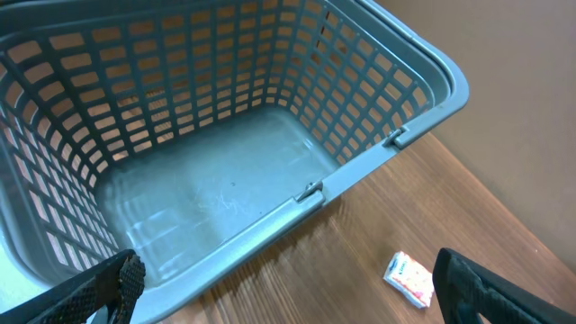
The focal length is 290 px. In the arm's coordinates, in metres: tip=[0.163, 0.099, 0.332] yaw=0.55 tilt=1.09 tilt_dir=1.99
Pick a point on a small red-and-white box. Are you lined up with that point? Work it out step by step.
Small red-and-white box: at (409, 279)
Going straight down, the gripper lands: below the picture
Offset right in the picture ≈ 0.268 m
Offset up in the picture ≈ 0.085 m
Picture right, in the arm's axes = (cos(yaw), sin(yaw)) = (cos(0.55), sin(0.55)) = (0.853, 0.523)
Picture up, in the arm's axes = (-sin(yaw), cos(yaw)) = (-0.523, 0.853)
Move = offset right × picture right + offset up × picture up = 0.268 × (0.853, 0.523) + 0.085 × (-0.523, 0.853) = (0.184, 0.213) m
Goal = tip + move = (0.163, 0.099) + (0.184, 0.213) = (0.347, 0.312) m
Length of the move = √(0.184² + 0.213²) = 0.281 m
Lined up (within 0.02 m)? 0.281 ≥ 0.02, so no
